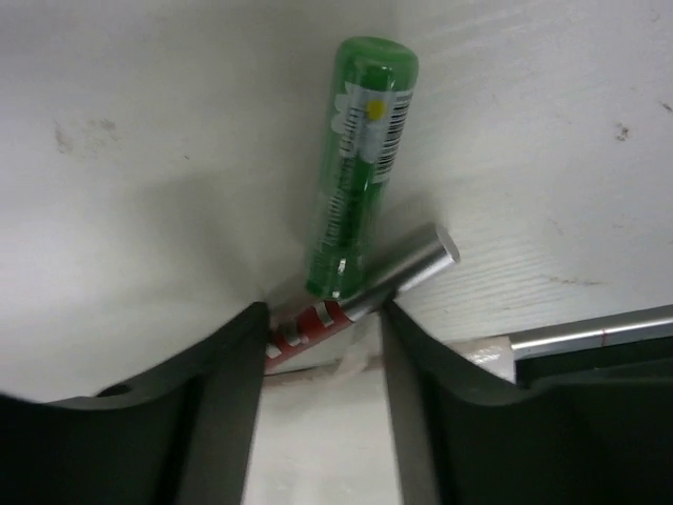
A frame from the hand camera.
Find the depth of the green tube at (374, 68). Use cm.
Its depth is about 8.7 cm.
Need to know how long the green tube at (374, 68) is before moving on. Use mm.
It's 71 mm long.
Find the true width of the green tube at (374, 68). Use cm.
About 1.7 cm, judging by the image.
